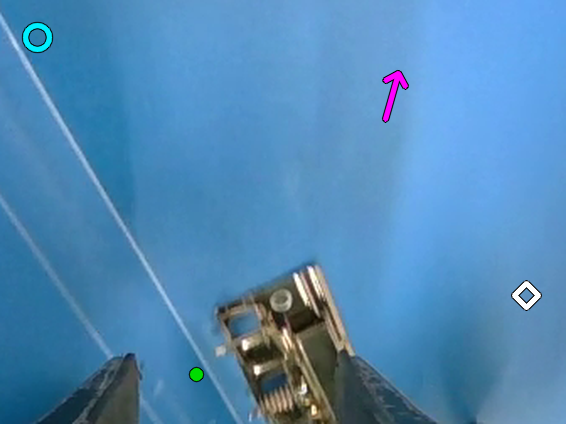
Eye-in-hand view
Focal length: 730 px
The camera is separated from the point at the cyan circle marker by 5.5 inches.
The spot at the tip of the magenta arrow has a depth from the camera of 6.9 inches.
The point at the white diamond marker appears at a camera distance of 8.8 inches.
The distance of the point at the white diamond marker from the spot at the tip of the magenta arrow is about 3.5 inches.
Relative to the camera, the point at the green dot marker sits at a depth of 7.4 inches.
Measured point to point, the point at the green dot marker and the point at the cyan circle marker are 3.6 inches apart.
